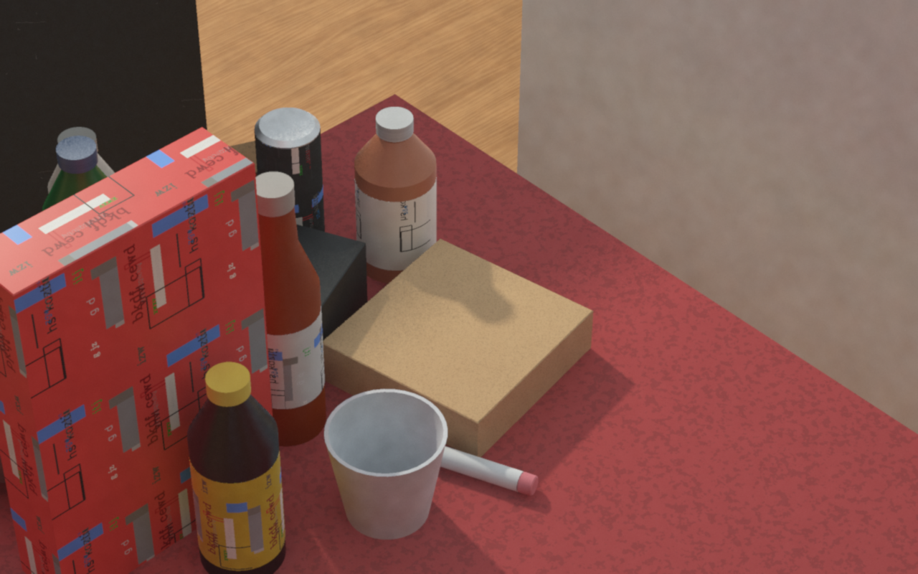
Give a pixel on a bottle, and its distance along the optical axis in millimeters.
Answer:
(394, 196), 1717 millimeters

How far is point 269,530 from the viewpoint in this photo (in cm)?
150.8

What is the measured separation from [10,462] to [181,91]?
86.3 centimetres

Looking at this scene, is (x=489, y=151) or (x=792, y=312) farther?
(x=489, y=151)

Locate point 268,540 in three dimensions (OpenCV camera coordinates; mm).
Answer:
(-135, 179, 1514)

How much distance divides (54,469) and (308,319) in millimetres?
233

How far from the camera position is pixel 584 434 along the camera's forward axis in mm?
1648

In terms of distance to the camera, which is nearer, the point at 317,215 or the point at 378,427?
the point at 378,427

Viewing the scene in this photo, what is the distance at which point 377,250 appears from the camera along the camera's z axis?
1.76 metres

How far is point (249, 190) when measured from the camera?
1.42 metres

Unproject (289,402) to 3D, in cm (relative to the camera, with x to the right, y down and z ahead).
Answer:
(-12.7, 8.6, 160.5)

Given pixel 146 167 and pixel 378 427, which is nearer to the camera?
pixel 146 167

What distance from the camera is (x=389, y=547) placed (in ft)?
5.12

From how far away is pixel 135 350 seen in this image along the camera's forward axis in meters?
1.42

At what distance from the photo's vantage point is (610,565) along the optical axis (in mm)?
1548

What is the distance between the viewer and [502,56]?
3130 millimetres

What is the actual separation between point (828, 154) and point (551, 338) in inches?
13.35

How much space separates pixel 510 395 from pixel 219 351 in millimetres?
252
